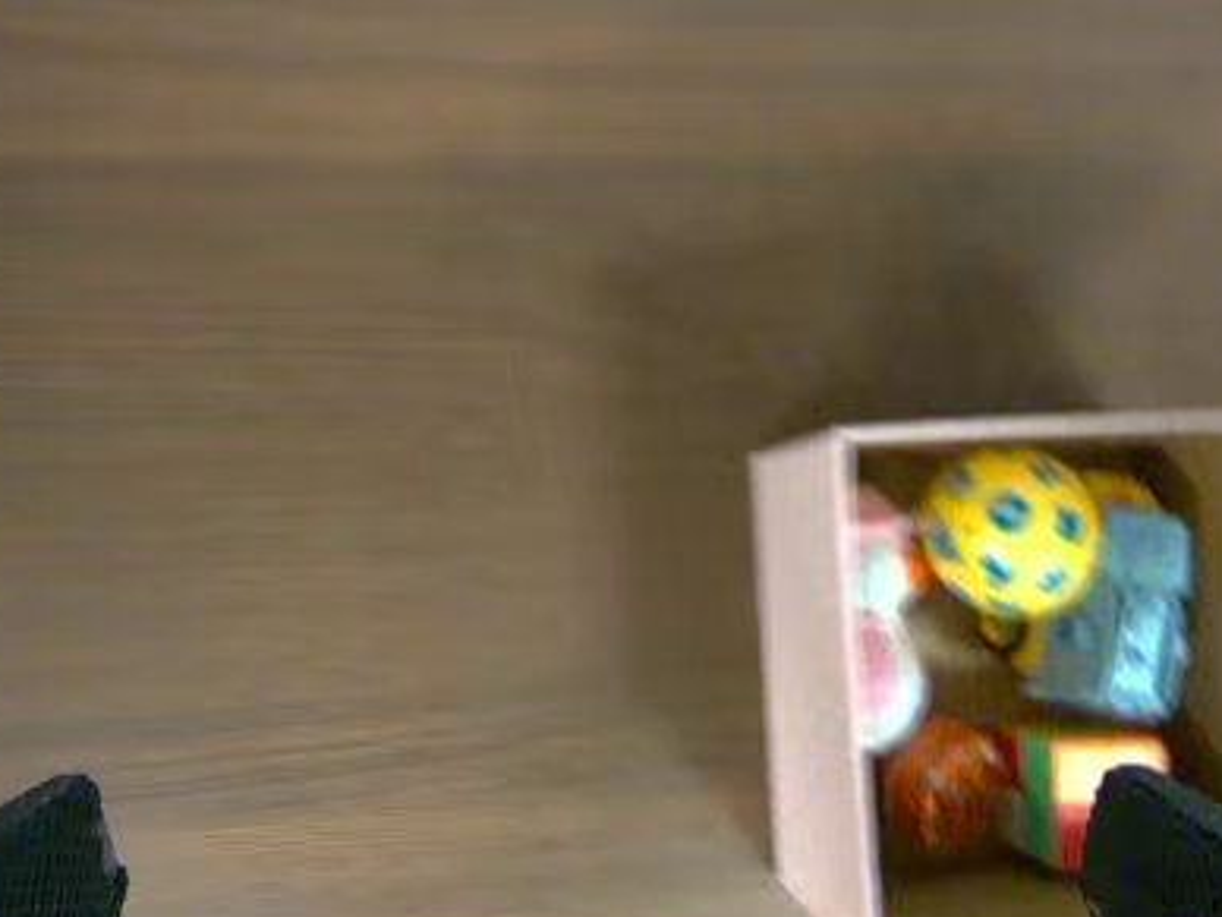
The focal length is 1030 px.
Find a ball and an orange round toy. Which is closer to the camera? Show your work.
Ball: pixel (1009, 508), depth ≈ 37.8 cm
Orange round toy: pixel (946, 773), depth ≈ 43.8 cm
Comparison: 37.8 < 43.8
Closer to the camera: ball
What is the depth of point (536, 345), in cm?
44.9
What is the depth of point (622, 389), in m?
0.453
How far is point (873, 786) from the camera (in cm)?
45.2
